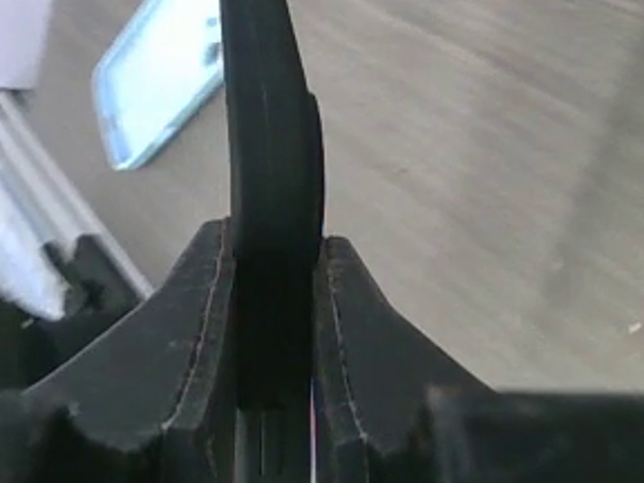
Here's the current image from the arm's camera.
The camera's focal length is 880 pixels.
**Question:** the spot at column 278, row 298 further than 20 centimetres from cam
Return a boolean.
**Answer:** False

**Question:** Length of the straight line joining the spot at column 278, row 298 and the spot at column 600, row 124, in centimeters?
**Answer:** Roughly 20.3 centimetres in a straight line.

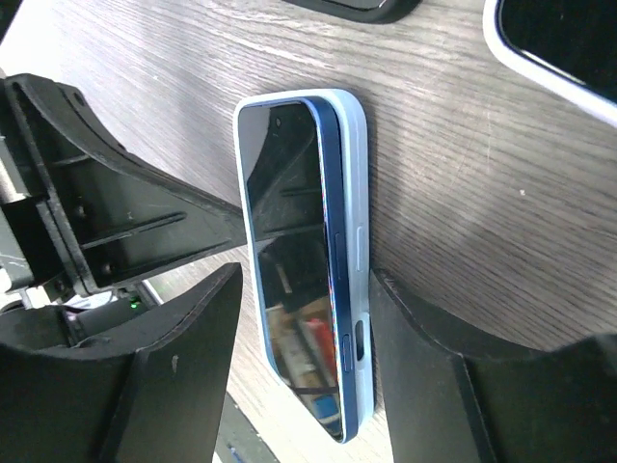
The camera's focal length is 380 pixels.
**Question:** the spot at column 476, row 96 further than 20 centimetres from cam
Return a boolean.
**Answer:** False

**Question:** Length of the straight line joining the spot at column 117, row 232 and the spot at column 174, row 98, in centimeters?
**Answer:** Roughly 10.7 centimetres in a straight line.

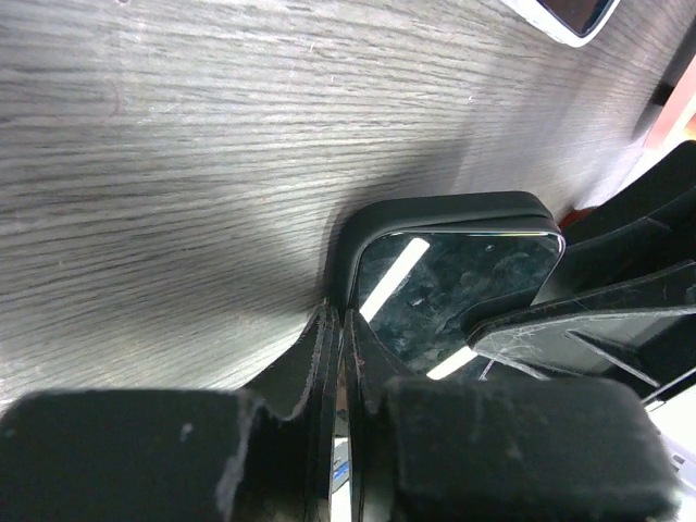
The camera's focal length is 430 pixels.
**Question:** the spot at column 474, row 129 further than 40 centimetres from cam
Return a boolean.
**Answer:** False

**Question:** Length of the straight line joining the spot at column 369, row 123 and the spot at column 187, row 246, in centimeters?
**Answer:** Roughly 5.5 centimetres in a straight line.

